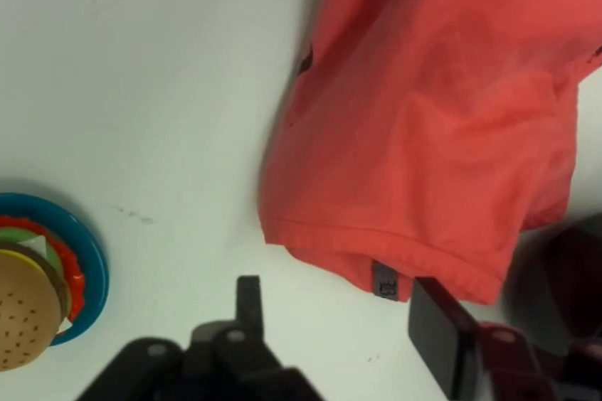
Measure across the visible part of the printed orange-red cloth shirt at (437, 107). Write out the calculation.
Actual size ~ 13.8 cm
Edge pixels: (303, 59), (574, 156)
Apparent size = sqrt((574 - 303)**2 + (156 - 59)**2) = 288 px
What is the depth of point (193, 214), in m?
0.293
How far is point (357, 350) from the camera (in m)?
0.318
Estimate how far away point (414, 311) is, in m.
0.164
